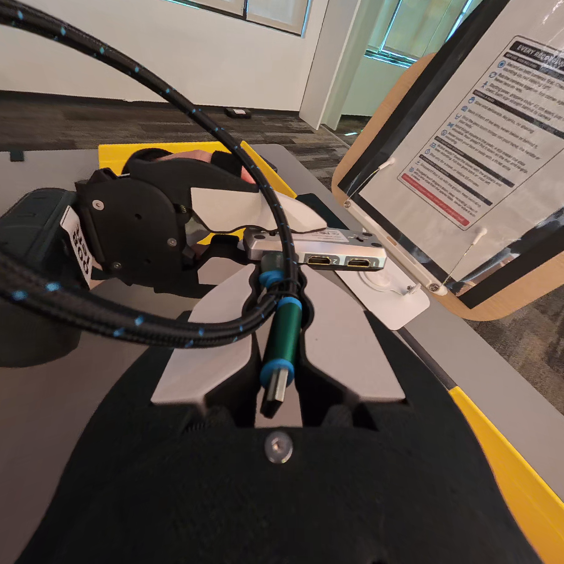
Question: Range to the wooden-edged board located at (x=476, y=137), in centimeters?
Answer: 30.3 cm

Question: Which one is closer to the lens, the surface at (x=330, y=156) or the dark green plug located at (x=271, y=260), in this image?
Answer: The dark green plug located at (x=271, y=260)

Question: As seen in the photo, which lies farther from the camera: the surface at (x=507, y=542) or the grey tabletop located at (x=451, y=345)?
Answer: The grey tabletop located at (x=451, y=345)

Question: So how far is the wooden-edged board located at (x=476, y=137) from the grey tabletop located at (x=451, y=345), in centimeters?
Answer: 35.8 cm

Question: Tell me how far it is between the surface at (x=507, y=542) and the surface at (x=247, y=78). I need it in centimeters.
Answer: 344.8 cm

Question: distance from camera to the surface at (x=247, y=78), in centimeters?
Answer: 259.5 cm

